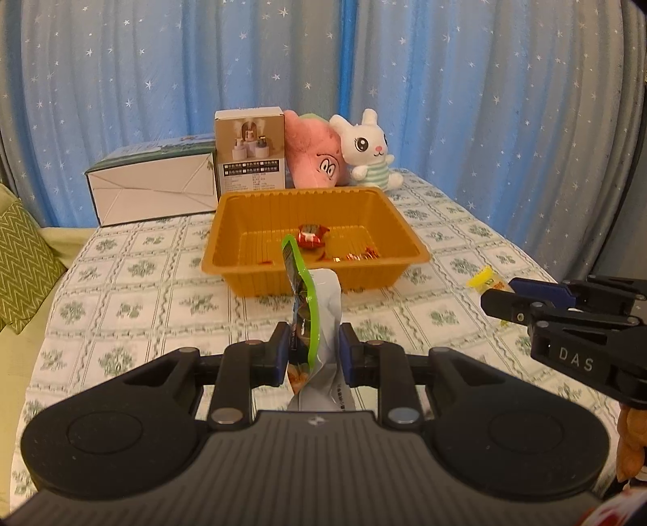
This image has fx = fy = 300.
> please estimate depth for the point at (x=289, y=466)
45 mm
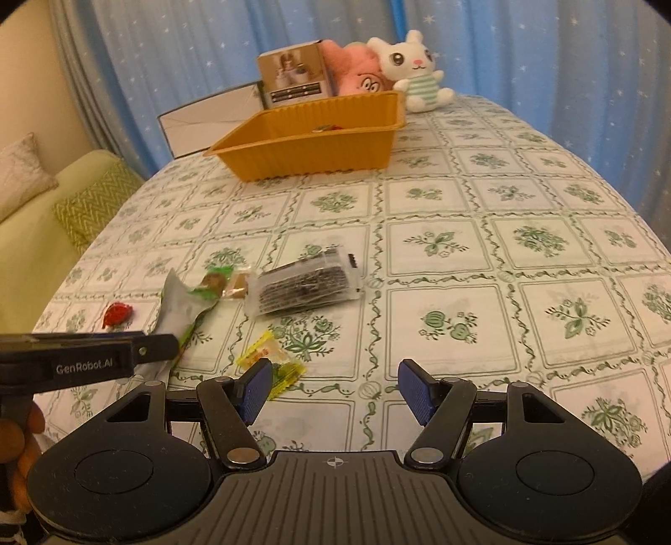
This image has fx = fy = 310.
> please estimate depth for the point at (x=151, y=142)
1178 mm
